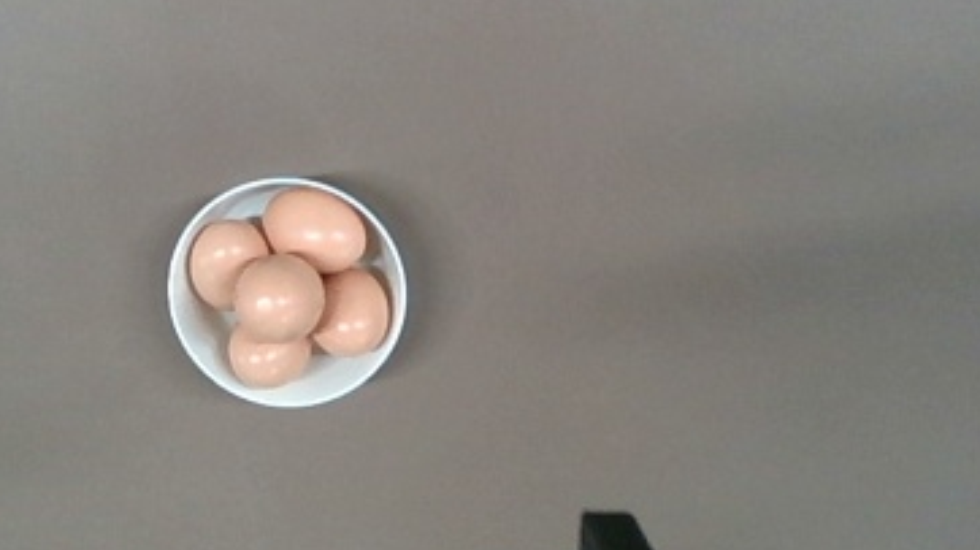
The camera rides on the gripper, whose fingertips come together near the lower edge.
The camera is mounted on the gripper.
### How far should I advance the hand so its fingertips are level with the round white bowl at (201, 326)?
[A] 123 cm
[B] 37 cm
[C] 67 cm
[B] 37 cm

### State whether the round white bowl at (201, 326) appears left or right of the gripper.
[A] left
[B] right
[A] left

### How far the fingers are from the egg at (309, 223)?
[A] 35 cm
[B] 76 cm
[A] 35 cm

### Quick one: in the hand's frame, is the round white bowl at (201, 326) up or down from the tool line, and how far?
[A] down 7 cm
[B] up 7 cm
[A] down 7 cm

